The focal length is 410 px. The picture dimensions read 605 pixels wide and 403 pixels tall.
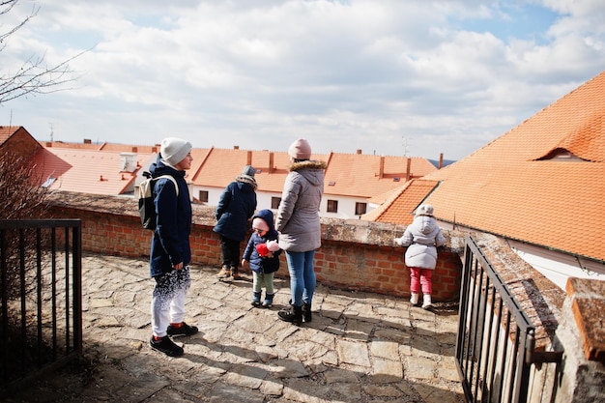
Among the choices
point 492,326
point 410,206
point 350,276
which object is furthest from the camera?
point 410,206

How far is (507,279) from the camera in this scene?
285 centimetres

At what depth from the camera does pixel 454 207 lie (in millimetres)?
22750

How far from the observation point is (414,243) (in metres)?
4.82

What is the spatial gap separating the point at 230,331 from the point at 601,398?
291cm

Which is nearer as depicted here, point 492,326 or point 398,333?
point 492,326

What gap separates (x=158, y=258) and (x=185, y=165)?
2.56 ft

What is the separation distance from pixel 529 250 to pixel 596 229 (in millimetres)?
2764

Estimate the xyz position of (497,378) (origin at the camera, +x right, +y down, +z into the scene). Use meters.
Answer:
(1.31, 1.19, 2.75)

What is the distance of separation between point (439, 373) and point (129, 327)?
2.71 meters

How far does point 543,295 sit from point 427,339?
1.65 metres

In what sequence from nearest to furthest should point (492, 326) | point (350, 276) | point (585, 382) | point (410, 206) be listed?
point (585, 382)
point (492, 326)
point (350, 276)
point (410, 206)

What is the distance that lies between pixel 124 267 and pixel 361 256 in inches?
124

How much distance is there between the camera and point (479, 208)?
21.8 m

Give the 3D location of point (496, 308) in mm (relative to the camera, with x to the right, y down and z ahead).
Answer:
(1332, 737, 2799)

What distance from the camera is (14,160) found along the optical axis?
372cm

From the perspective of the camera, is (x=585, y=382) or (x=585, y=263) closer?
(x=585, y=382)

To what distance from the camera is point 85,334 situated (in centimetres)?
348

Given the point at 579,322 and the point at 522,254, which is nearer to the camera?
the point at 579,322

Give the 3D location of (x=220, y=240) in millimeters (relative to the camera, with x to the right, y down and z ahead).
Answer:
(-1071, 507, 5344)

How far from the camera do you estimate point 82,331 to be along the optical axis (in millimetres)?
3393

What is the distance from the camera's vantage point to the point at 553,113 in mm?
24859

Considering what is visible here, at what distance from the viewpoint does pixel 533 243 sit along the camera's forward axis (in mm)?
18297
